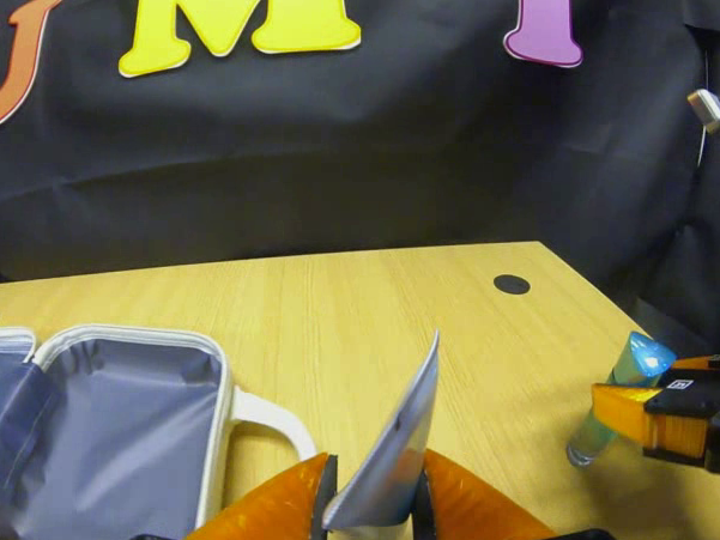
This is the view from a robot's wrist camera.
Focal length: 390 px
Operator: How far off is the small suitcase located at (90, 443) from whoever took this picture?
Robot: About 25.0 cm.
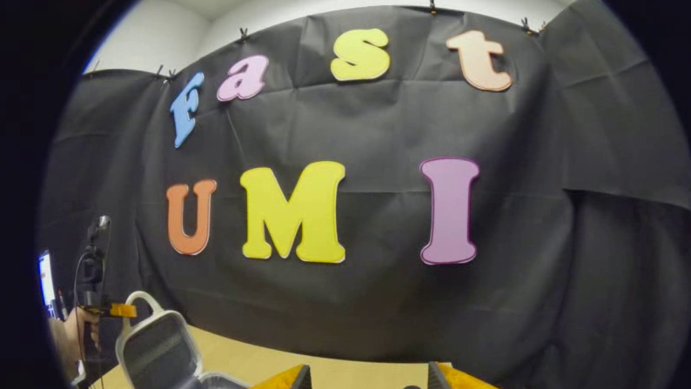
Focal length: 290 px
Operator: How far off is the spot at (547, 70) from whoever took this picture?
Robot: About 70.5 cm.
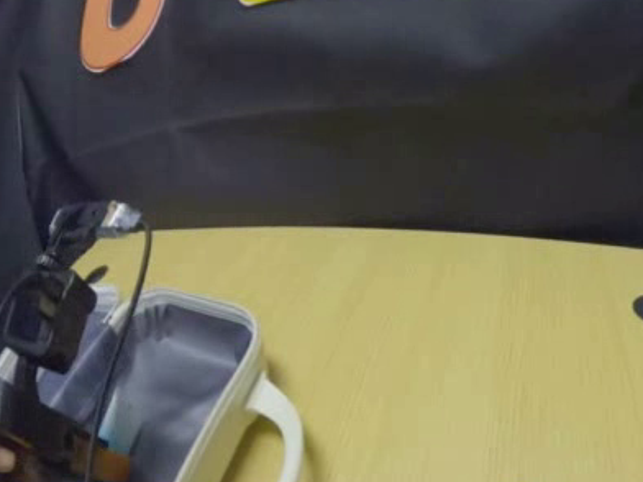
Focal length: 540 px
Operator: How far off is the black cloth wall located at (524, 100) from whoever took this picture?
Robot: About 53.9 cm.
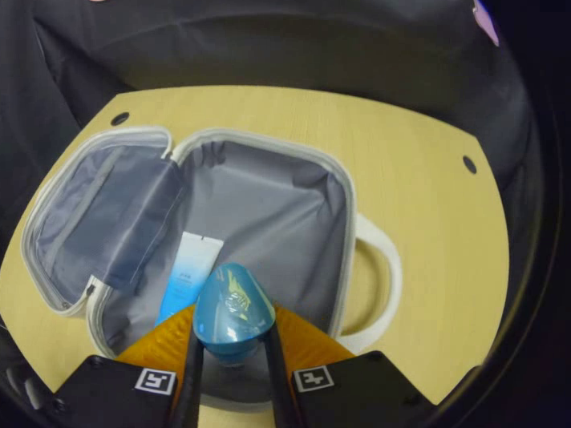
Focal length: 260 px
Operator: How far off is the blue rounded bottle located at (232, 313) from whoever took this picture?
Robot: About 10.8 cm.
